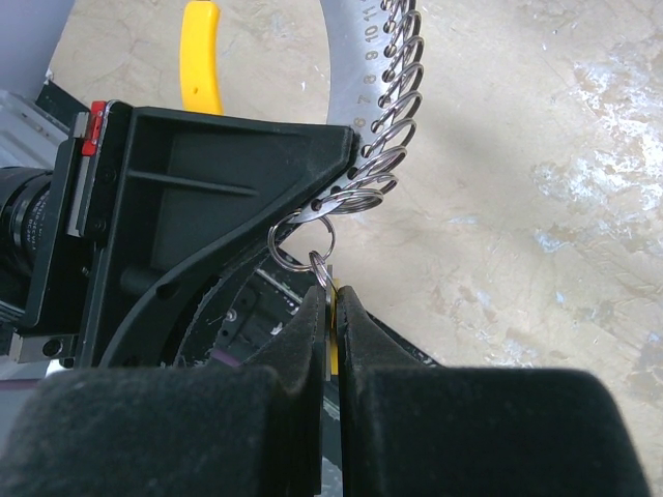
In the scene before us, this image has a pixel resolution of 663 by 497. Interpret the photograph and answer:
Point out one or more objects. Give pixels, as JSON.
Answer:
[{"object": "keyring", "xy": [387, 114]}]

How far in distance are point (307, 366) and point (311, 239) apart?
32.0cm

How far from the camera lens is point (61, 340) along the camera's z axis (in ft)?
0.47

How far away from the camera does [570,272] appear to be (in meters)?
0.34

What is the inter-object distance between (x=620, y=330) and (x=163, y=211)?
1.164 ft

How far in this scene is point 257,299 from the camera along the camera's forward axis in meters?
0.41

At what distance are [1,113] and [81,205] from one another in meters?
0.49

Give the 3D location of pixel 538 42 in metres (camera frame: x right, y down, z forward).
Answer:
(0.163, -0.173, 0.329)

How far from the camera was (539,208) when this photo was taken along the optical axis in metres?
0.34

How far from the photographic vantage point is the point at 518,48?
33.3cm

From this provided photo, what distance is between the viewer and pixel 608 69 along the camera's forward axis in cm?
31.7

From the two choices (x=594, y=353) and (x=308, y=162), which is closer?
(x=308, y=162)

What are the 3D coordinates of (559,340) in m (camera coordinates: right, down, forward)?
(0.188, 0.073, 0.343)

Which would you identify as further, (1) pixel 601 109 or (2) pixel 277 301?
(2) pixel 277 301

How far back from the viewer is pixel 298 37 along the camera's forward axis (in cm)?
38.2

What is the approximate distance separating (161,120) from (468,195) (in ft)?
0.90

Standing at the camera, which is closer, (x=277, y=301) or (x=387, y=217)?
(x=387, y=217)

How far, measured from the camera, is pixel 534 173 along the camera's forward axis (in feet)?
1.11
